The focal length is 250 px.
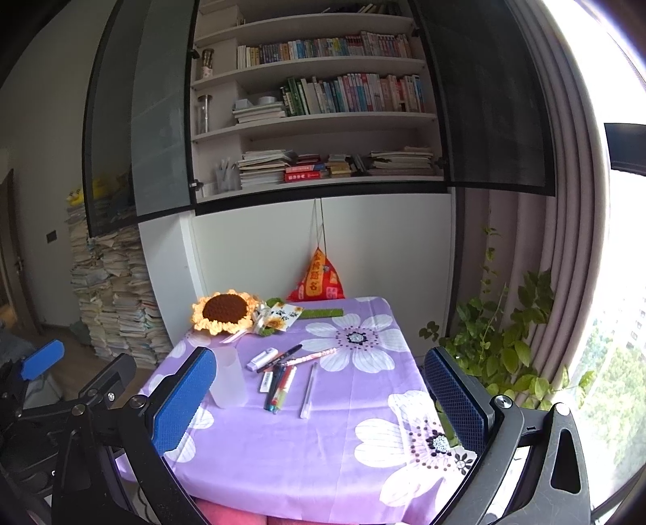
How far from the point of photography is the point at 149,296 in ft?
3.355

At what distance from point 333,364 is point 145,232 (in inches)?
35.61

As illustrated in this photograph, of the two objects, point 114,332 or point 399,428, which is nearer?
point 399,428

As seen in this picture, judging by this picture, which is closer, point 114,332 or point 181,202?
point 181,202

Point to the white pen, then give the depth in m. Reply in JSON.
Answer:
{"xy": [308, 390], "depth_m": 0.417}

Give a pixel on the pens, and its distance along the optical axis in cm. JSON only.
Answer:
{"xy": [280, 382], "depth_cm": 43.4}

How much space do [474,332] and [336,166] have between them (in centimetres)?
76.3

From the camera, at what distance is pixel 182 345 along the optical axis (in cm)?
57.3

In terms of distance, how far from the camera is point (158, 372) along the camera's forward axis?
46.3 centimetres

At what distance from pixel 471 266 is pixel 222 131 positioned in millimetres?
1138

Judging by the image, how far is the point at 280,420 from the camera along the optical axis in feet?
1.167

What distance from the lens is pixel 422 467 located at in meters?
0.240

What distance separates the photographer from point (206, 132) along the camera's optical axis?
31.74 inches

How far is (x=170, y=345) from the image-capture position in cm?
109.6

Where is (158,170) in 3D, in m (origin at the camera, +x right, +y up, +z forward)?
(-0.646, 0.420, 0.770)

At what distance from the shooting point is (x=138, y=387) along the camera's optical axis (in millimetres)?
1027

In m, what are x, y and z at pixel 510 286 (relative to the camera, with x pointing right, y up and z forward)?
(0.595, -0.033, 0.615)

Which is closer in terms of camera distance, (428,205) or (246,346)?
(246,346)

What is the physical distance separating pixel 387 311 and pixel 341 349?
0.207 meters
